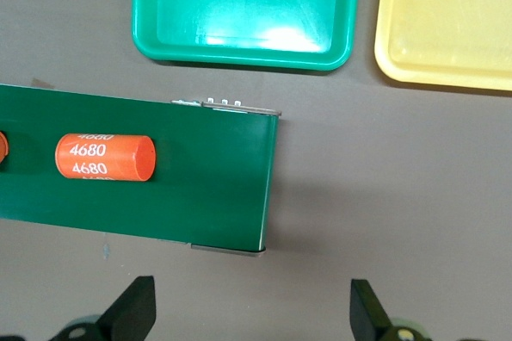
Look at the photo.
To touch the orange cylinder at column 84, row 156, the robot must shift its gripper 0.173 m to the left, 0.051 m up and 0.163 m forward.
To touch the yellow tray at column 463, row 21, the robot must shift its gripper 0.228 m to the right, 0.199 m up and 0.240 m forward.
To touch the green tray at column 267, row 11, the robot must shift its gripper 0.001 m to the right, 0.214 m up and 0.254 m forward.
